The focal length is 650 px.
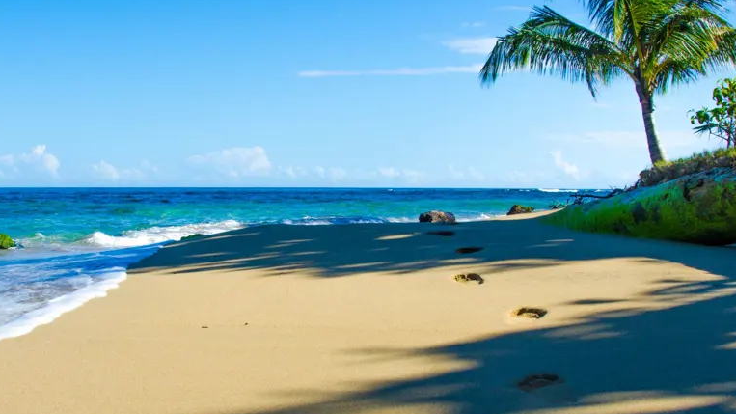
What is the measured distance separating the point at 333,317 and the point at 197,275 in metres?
2.20

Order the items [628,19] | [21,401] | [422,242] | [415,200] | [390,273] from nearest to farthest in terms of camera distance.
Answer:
[21,401] < [390,273] < [422,242] < [628,19] < [415,200]

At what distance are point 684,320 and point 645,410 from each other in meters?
1.32

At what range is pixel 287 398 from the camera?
8.33 feet

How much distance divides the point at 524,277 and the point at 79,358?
3099 millimetres

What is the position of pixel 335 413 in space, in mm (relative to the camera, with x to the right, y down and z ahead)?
(-124, 775, 2375)

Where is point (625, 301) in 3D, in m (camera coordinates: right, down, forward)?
(1.51, 0.57, 3.94)

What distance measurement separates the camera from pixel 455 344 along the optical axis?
324 cm

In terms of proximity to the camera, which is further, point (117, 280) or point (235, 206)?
point (235, 206)

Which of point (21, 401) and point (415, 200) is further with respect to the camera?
point (415, 200)

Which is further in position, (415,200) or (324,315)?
(415,200)

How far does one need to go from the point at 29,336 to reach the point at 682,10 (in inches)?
571

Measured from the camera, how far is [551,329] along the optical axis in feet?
11.2

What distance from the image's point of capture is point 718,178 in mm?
6199

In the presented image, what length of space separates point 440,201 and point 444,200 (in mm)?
3336

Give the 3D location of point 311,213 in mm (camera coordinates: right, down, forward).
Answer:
(-2515, 332, 28141)

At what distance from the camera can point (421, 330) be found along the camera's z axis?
353 centimetres

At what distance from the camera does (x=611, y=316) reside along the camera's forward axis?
363 centimetres

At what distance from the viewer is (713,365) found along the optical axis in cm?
272

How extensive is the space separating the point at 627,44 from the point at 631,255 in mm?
10501

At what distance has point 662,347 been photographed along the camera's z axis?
299 cm

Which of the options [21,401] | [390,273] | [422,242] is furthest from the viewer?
[422,242]

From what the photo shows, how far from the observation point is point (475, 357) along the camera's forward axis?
299 cm
